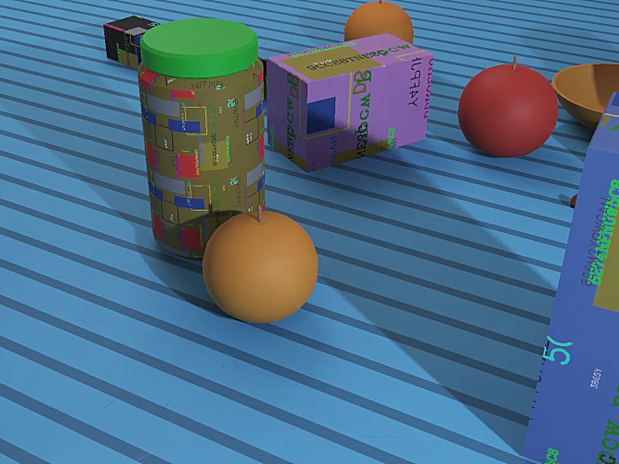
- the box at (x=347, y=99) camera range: 25.6 in
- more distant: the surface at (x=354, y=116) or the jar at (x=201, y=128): The surface at (x=354, y=116)
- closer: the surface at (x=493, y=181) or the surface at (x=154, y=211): The surface at (x=154, y=211)
